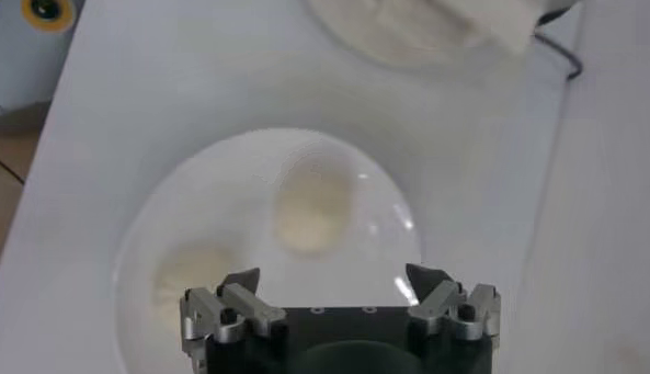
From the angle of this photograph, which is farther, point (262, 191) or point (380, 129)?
point (380, 129)

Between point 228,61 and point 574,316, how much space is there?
0.498 meters

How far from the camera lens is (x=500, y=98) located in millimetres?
485

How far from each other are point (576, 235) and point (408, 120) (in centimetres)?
27.0

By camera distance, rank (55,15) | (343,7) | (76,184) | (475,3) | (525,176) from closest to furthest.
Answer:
(475,3) → (76,184) → (343,7) → (525,176) → (55,15)

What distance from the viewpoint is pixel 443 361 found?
0.137 meters

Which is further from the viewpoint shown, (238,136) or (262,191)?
(262,191)

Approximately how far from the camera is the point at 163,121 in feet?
1.084

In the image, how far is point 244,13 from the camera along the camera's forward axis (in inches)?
14.05

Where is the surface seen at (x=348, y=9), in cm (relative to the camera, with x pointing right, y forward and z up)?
(2.1, 33.6, 16.5)

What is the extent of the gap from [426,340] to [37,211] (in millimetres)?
320

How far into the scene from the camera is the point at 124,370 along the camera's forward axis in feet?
0.991

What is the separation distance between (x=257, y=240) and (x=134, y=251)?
0.362ft

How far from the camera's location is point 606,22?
52.1cm

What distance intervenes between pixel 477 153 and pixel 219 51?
336 mm

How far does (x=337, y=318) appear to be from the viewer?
15.7 cm

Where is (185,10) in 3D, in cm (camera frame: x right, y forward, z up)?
(-13.1, 33.6, 16.6)

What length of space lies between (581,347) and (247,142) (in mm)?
451

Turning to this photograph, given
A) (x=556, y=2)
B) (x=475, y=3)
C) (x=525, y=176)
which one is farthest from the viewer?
(x=525, y=176)

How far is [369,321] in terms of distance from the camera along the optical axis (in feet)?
0.509

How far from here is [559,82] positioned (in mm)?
527

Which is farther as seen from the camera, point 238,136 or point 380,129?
point 380,129

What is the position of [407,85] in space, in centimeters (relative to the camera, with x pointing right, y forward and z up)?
(9.7, 43.0, 12.0)
